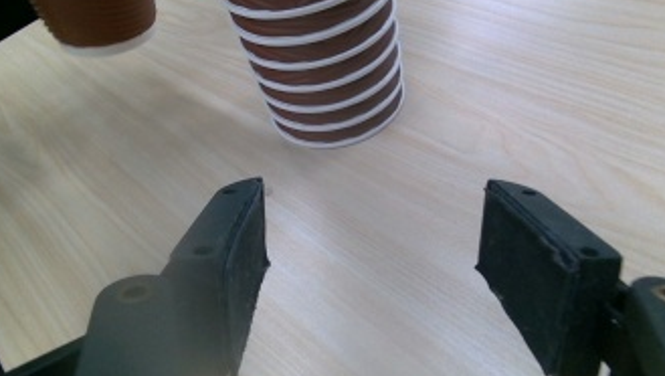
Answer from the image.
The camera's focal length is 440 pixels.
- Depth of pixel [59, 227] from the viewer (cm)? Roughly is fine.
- 27 cm
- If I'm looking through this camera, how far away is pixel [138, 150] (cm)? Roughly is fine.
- 29 cm
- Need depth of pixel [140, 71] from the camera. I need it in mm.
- 355 mm
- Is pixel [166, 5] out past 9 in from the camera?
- yes
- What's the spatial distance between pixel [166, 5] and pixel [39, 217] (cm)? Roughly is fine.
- 24 cm
